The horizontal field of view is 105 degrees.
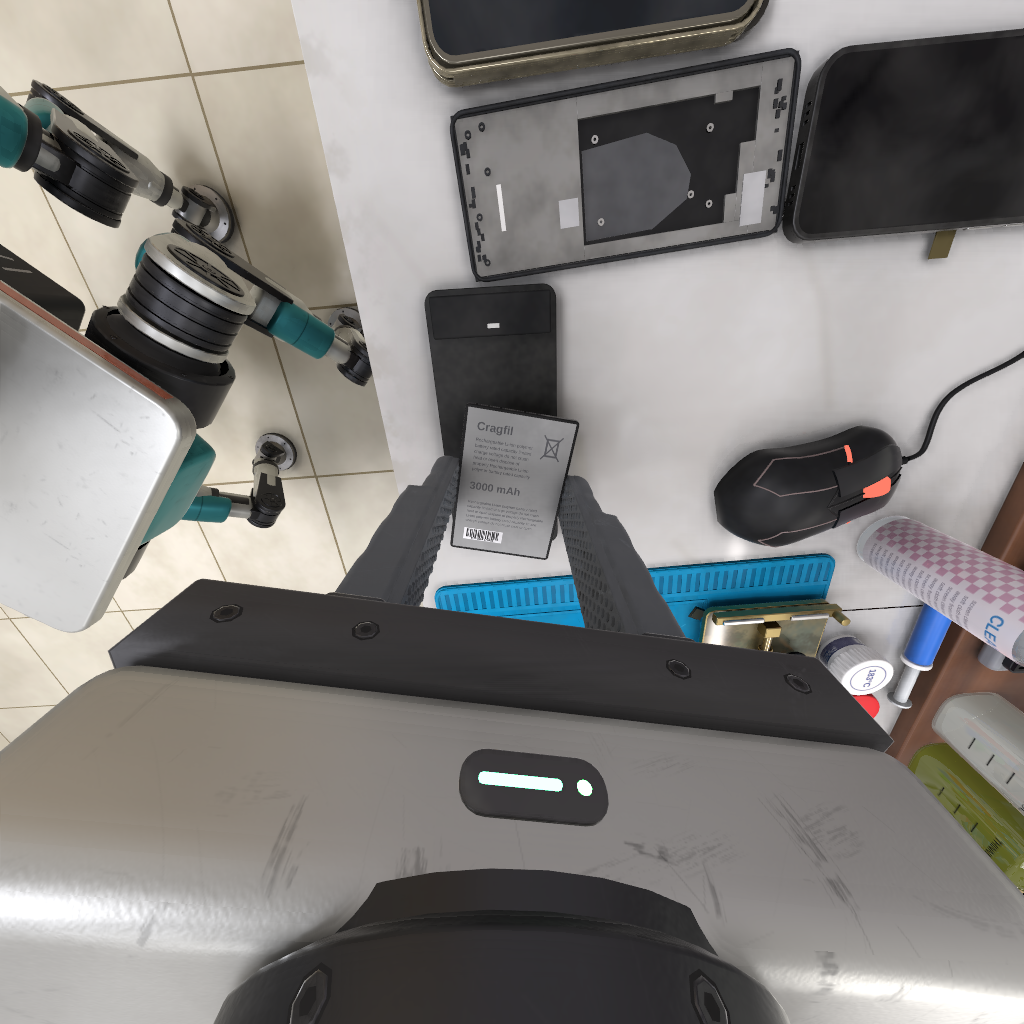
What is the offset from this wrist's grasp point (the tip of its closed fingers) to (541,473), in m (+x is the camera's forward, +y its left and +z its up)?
(-0.007, -0.016, 0.007)

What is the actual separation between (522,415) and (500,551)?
7.7 centimetres

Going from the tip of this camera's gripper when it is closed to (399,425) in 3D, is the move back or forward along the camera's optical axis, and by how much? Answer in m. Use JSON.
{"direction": "forward", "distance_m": 0.026}

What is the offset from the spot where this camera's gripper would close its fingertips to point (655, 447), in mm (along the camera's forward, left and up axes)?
(32, -89, 26)

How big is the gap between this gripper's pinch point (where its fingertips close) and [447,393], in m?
0.07

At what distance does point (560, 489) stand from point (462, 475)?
52mm

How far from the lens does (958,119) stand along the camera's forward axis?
0.17 m

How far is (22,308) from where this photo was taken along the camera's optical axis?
1.091 ft

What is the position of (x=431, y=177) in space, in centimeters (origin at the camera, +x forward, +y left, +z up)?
(18.4, 3.8, 15.8)

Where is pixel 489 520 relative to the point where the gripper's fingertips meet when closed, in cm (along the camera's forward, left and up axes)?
(0.4, 1.1, -1.8)

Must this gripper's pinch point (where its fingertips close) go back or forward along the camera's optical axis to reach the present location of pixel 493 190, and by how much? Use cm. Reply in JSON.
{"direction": "back", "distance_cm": 2.4}

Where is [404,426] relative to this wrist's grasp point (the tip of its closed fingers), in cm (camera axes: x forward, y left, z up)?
(2.6, 6.4, 3.8)

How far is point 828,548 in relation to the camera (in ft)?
0.89

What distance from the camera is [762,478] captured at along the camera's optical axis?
225 millimetres

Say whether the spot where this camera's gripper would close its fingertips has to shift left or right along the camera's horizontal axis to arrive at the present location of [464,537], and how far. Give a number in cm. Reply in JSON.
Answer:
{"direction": "left", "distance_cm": 2.5}

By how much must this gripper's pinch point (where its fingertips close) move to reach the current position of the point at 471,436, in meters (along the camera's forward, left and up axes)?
(-0.015, 0.019, 0.024)

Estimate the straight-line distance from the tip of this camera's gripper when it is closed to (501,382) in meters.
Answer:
0.06

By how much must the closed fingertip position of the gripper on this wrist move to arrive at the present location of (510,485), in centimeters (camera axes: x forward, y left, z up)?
(-0.5, 0.0, 0.1)

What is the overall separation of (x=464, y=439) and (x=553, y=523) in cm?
6.5

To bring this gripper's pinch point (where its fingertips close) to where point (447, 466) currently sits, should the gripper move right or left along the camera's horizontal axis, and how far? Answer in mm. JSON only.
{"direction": "left", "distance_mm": 30}
